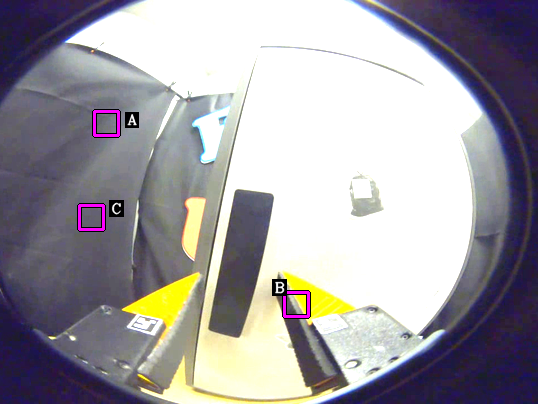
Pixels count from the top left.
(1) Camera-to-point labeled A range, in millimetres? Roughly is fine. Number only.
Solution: 371
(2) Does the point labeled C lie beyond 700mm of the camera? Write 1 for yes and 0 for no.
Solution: 0
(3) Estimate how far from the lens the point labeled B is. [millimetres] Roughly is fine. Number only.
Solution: 92
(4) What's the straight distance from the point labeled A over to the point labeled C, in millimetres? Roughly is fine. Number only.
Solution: 383
